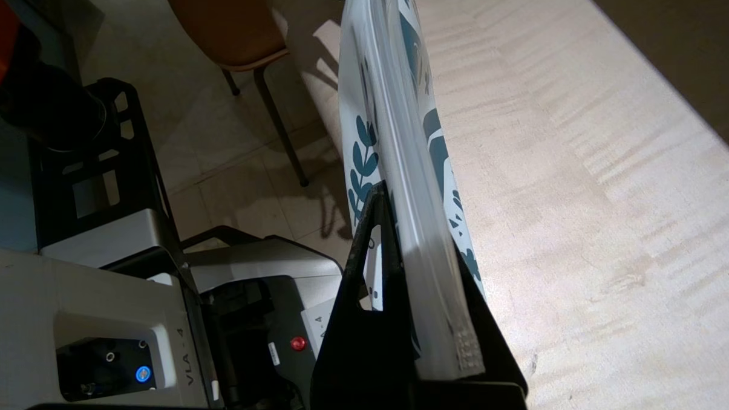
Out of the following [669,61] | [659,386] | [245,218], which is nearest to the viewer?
[659,386]

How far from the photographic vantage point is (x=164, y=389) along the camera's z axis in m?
0.351

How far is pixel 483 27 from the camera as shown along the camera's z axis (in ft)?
0.938

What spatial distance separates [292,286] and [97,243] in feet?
1.179

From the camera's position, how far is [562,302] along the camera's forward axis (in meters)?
0.217

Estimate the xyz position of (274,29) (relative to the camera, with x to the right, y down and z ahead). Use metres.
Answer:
(-0.159, -0.311, 0.687)

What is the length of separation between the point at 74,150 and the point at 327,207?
0.618 m

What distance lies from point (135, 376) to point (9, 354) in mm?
240

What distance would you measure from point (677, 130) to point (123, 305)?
0.440 metres

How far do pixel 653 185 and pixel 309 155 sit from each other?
951 millimetres

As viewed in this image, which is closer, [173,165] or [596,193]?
[596,193]

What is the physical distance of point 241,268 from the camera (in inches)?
30.54

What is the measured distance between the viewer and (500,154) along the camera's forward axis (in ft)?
0.823

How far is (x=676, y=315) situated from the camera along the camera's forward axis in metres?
0.208

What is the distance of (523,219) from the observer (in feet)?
0.771

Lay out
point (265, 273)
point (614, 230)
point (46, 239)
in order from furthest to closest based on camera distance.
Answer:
point (265, 273) → point (46, 239) → point (614, 230)

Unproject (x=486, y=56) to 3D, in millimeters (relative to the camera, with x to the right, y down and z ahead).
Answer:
(86, -106, 277)

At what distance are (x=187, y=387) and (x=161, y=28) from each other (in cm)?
142.9

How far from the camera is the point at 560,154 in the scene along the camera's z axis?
246 millimetres

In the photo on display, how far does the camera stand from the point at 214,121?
1.220 meters

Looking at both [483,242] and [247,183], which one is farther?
[247,183]

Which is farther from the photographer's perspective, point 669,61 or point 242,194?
point 242,194

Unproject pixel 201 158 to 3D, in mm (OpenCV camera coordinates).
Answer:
(-494, -143, 1181)
